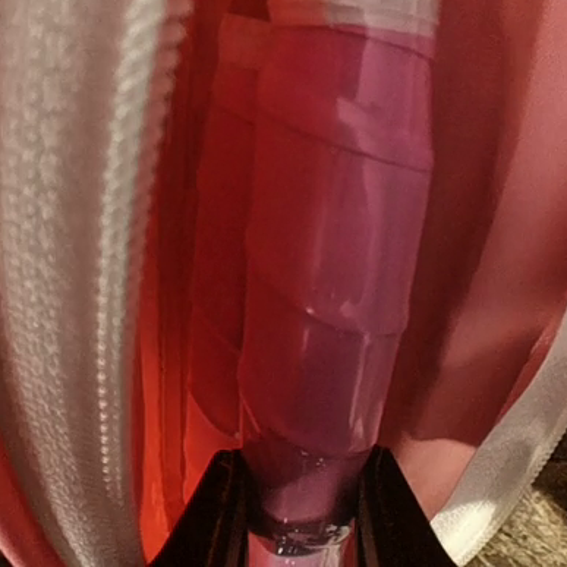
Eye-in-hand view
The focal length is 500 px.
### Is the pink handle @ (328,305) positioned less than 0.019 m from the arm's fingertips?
No.

